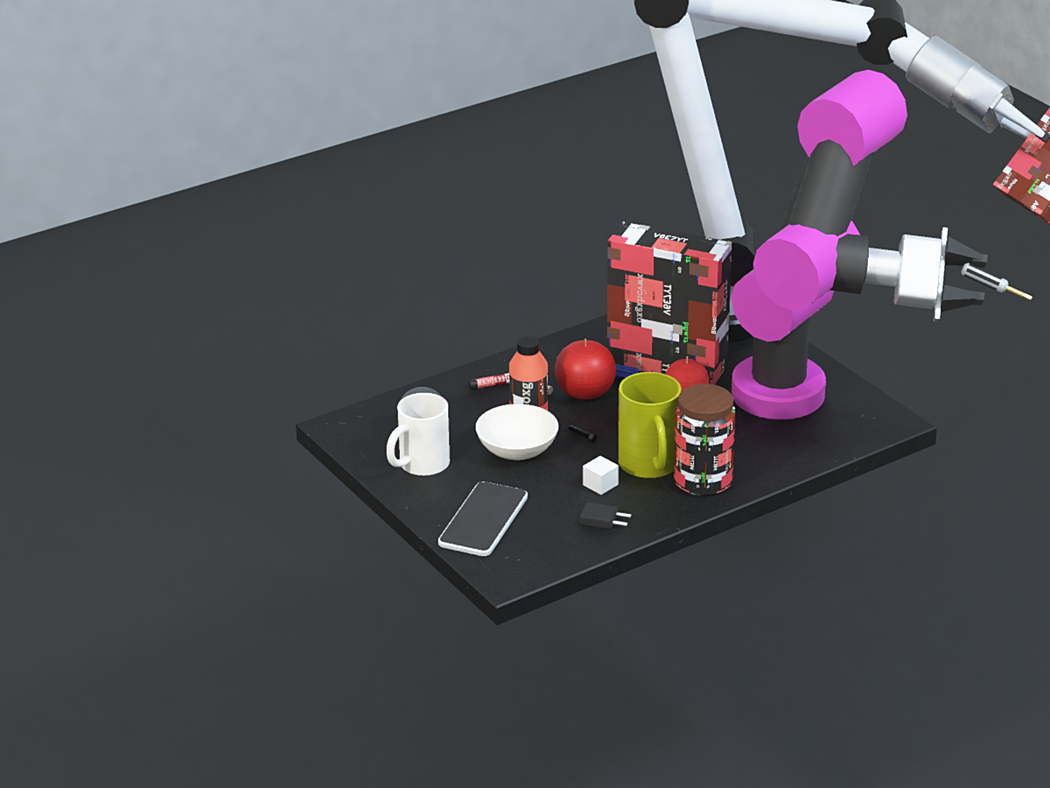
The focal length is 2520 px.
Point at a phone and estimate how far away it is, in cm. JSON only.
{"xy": [483, 518], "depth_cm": 321.3}
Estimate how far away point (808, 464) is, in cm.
332.4
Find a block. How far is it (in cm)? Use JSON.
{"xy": [600, 474], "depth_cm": 325.2}
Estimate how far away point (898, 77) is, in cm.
596.6
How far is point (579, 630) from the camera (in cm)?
417.3
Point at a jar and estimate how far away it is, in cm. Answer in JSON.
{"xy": [704, 439], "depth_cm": 321.2}
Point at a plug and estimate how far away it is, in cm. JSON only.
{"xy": [600, 516], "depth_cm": 320.5}
